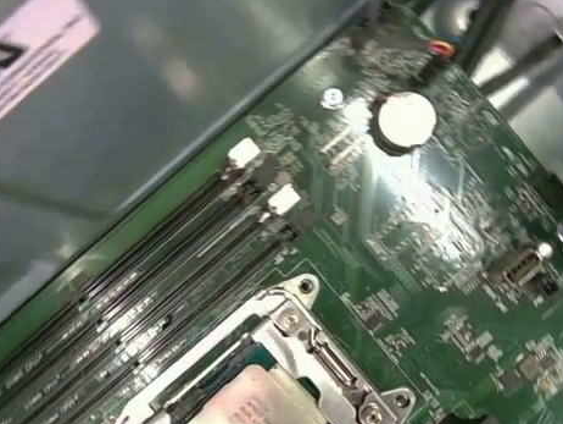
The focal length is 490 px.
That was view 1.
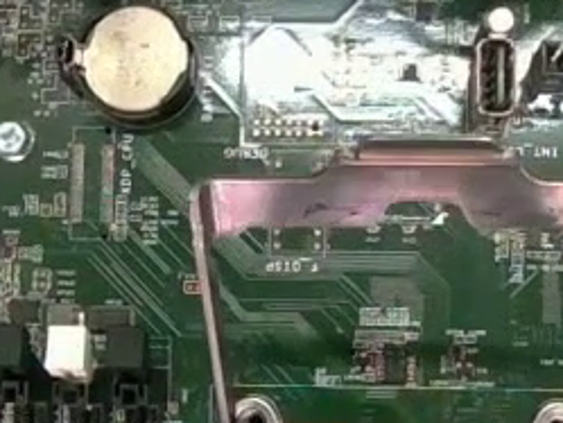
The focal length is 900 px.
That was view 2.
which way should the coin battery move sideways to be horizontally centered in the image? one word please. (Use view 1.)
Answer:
left
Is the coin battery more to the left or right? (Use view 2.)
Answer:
left
